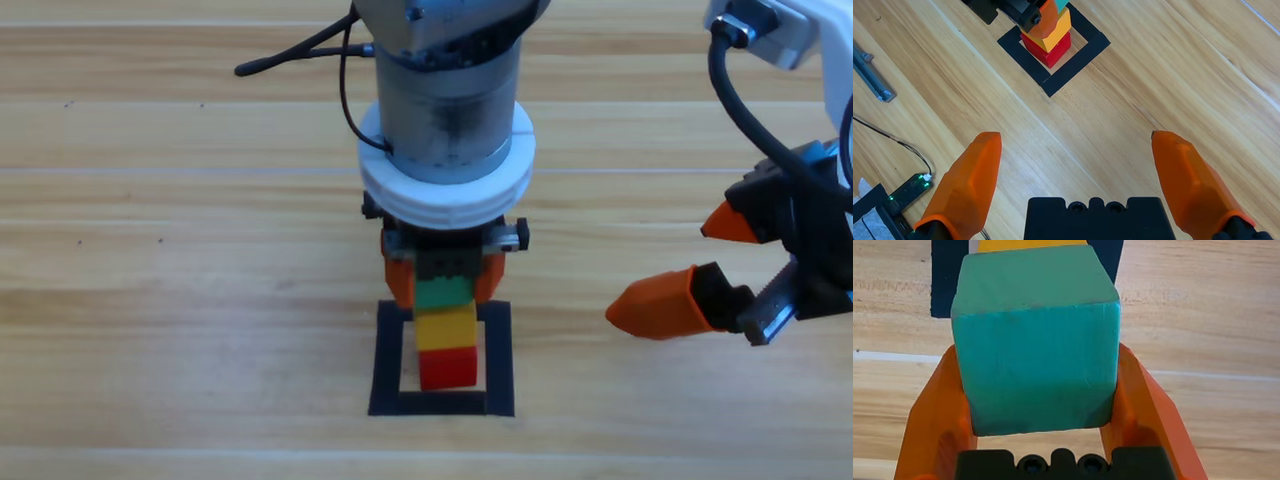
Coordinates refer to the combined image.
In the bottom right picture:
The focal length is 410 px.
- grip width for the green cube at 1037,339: 0.04 metres
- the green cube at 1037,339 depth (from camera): 0.10 metres
